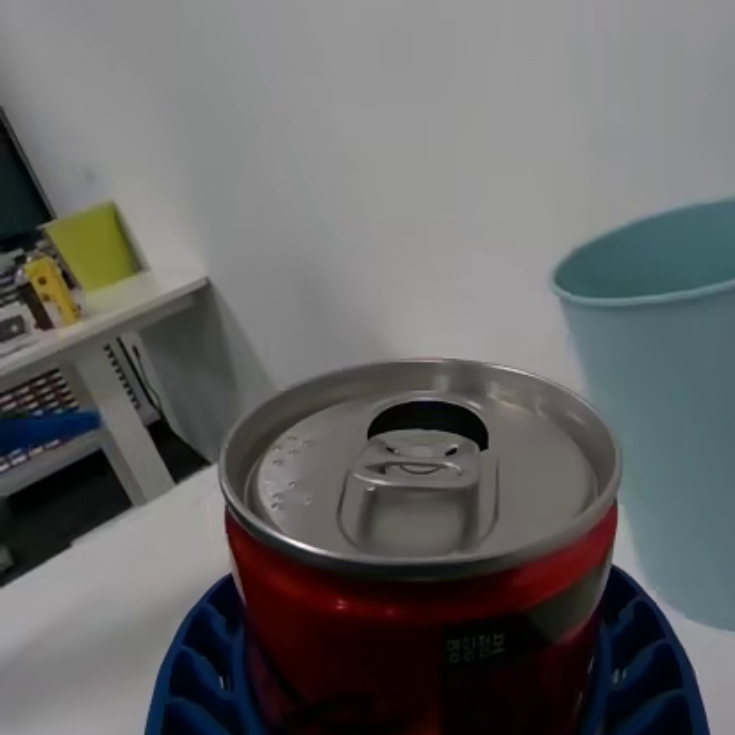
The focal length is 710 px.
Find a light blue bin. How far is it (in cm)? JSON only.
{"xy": [726, 375], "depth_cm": 34.8}
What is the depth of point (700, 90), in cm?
46.3
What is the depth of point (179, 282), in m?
1.697
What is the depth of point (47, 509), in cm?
309.4
